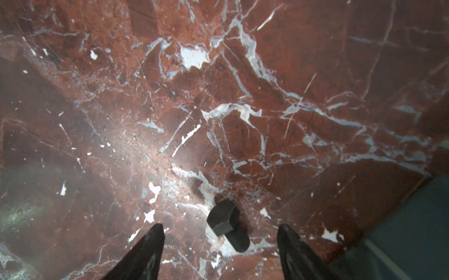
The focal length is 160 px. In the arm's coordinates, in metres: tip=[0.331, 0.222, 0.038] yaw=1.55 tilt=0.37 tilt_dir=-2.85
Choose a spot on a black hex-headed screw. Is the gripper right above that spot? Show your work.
Black hex-headed screw: pixel (222, 220)
Going straight down, the gripper lands at: (221, 222)
Gap right in the image ≈ 0.000 m
Gap up in the image ≈ 0.000 m
Image right, in the arm's axes = (cos(yaw), sin(yaw)) = (cos(1.55), sin(1.55)) = (0.021, 1.000)
Image up, in the arm's axes = (-sin(yaw), cos(yaw)) = (-1.000, 0.021)
Move = gap right × image right + gap up × image up = 0.000 × (0.021, 1.000) + 0.000 × (-1.000, 0.021) = (0.000, 0.000) m
New position = tip + move = (0.331, 0.222) + (0.000, 0.000) = (0.331, 0.222) m
Length of the move = √(0.000² + 0.000²) = 0.000 m
Lined up (within 0.02 m)? 0.000 < 0.02, so yes
